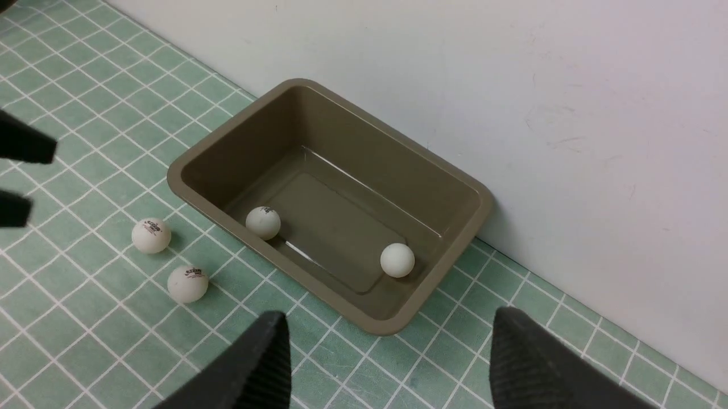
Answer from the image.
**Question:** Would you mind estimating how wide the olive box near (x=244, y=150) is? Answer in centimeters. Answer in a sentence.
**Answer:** The width of the olive box near (x=244, y=150) is 30.5 cm.

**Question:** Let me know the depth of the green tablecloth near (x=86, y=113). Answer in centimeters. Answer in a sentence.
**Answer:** From where the picture was taken, the green tablecloth near (x=86, y=113) is about 69.3 cm away.

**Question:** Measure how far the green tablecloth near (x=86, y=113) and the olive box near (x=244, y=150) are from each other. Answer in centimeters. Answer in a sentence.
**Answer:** The 3D distance between the green tablecloth near (x=86, y=113) and the olive box near (x=244, y=150) comes to 24.5 cm.

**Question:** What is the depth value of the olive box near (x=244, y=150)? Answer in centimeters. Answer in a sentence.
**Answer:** Looking through the camera, the olive box near (x=244, y=150) is about 62.3 cm away.

